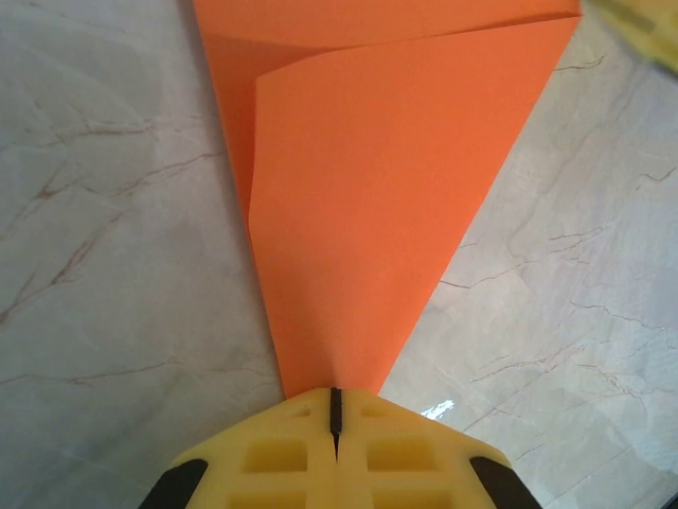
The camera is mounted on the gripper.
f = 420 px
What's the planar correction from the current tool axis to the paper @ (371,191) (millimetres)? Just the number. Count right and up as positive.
7, 48

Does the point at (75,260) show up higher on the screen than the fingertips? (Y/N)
Y

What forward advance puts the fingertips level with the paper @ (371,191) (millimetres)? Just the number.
12

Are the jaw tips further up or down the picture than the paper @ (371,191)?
down

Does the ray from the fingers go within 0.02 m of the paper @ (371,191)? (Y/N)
N

